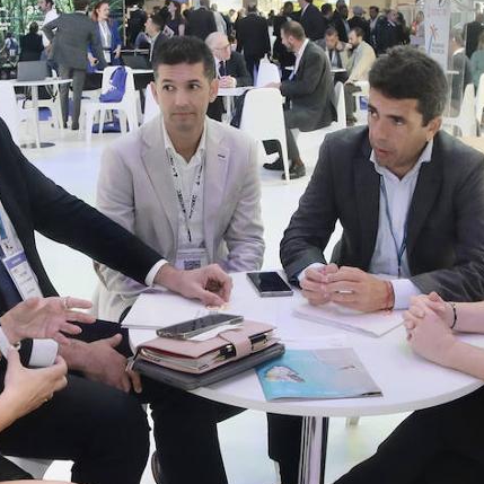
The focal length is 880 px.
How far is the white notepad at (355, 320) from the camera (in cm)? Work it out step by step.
Opposite edges: (294, 312), (403, 321)
Real span across the line of sight: about 24.9 cm
Apparent span = sqrt((403 - 294)^2 + (321 - 312)^2) = 109 px
Distance = focal length * real span / apparent span = 880 * 24.9 / 109 = 201.0 cm
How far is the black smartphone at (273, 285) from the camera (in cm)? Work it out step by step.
Opposite edges: (246, 274), (292, 295)
Real span across the line of sight: about 12.9 cm
Apparent span = sqrt((292 - 246)^2 + (295 - 274)^2) = 51 px
Distance = focal length * real span / apparent span = 880 * 12.9 / 51 = 222.6 cm
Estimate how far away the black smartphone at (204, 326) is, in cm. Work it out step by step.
Opposite edges: (161, 337), (237, 314)
Real span across the line of sight: about 16.5 cm
Apparent span = sqrt((237 - 161)^2 + (337 - 314)^2) = 79 px
Distance = focal length * real span / apparent span = 880 * 16.5 / 79 = 183.8 cm
